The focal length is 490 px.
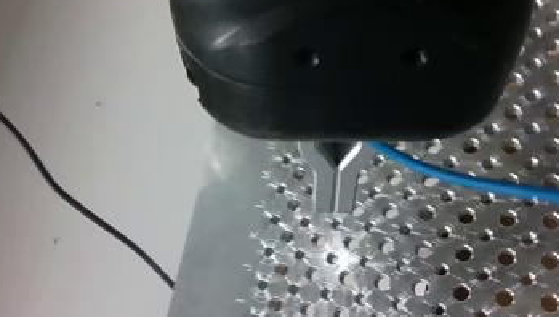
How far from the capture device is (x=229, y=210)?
314 millimetres

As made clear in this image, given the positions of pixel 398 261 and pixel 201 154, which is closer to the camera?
pixel 398 261

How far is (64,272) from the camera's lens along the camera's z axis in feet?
1.17

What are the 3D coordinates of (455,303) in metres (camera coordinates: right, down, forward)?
(0.088, 0.073, 0.241)

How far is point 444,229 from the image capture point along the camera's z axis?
0.26 meters

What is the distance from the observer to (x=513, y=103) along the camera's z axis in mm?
266

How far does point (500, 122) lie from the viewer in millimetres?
265

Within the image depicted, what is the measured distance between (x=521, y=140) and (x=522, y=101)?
23 mm

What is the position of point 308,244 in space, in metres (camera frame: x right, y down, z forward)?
(0.017, 0.050, 0.285)

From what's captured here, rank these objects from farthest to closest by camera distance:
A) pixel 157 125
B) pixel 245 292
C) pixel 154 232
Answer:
pixel 157 125 → pixel 154 232 → pixel 245 292

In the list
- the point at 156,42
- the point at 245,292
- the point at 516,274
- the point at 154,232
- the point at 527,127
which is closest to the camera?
the point at 516,274

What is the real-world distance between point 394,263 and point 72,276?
230mm

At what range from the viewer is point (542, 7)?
0.923 feet

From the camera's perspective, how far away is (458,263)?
0.25 meters

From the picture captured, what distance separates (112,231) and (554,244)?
0.28m

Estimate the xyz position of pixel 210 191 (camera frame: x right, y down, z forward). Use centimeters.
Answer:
(-4.6, 2.2, 32.6)

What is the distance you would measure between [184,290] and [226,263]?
0.106 feet

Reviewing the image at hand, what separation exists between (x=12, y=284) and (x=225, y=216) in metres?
0.18

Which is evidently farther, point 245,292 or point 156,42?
point 156,42

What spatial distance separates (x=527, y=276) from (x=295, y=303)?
4.80 inches

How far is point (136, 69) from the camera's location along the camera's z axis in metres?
0.41

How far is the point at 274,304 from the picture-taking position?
280mm

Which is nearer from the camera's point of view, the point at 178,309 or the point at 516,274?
the point at 516,274
